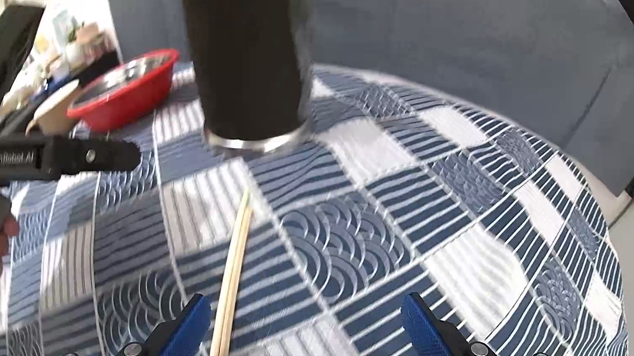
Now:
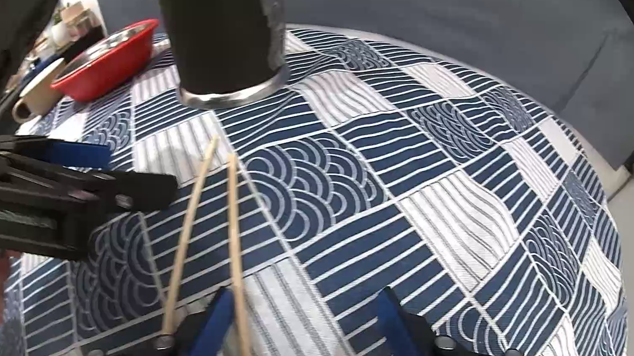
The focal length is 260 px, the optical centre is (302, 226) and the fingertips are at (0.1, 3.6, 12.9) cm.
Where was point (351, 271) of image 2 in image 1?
[383, 328]
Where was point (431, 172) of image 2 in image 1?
[450, 229]
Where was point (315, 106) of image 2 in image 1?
[342, 161]
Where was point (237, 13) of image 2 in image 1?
[272, 63]
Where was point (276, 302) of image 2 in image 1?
out of view
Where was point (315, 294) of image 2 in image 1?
[353, 350]
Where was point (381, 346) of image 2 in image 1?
out of view
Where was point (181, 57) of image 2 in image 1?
[209, 102]
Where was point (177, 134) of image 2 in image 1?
[207, 183]
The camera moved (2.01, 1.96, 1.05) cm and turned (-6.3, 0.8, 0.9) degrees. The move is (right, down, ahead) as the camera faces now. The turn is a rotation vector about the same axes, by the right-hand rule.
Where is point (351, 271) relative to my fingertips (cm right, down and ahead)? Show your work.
In image 1: (383, 328)
Lens distortion: too large to triangulate
Depth ≈ 13.2 cm
Right of the camera = (x - centre x) · depth / focal length = (351 - 302) · 13.2 / 260 = 2.5 cm
Down from the camera = (y - centre y) · depth / focal length = (271 - 226) · 13.2 / 260 = 2.3 cm
From the fingertips = (right, down, depth) - fingertips = (2.5, 2.3, 13.2) - (0.1, 3.6, 12.9) = (2.4, -1.3, 0.3) cm
Is that point where the fingertips would close? maybe
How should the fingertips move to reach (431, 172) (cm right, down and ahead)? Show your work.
In image 1: (450, 229)
Lens distortion: too large to triangulate
Depth ≈ 16.8 cm
Right of the camera ≈ 9.3 cm
Down from the camera ≈ -3.9 cm
From the fingertips = (right, down, depth) - fingertips = (9.3, -3.9, 16.8) - (0.1, 3.6, 12.9) = (9.2, -7.5, 3.9) cm
Is that point where the fingertips would close? no
